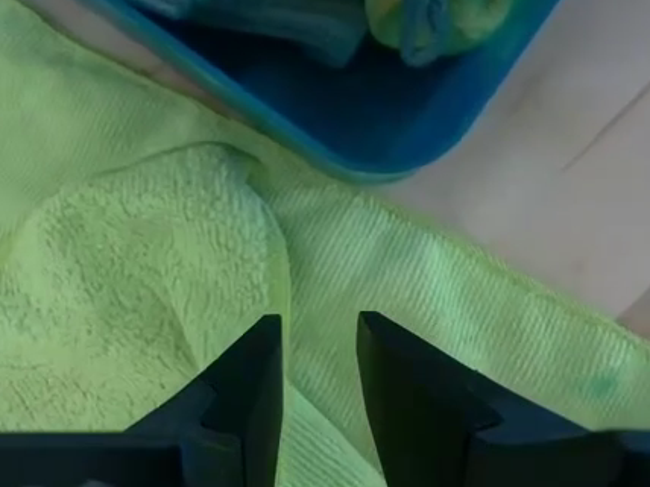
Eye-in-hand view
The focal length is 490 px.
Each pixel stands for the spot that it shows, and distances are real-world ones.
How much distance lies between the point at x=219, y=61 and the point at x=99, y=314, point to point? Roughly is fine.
9 cm
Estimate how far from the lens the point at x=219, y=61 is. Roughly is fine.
16 cm
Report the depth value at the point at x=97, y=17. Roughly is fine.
16 cm
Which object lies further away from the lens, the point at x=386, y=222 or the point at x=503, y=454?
the point at x=386, y=222
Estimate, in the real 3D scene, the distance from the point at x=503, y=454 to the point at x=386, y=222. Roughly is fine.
11 cm
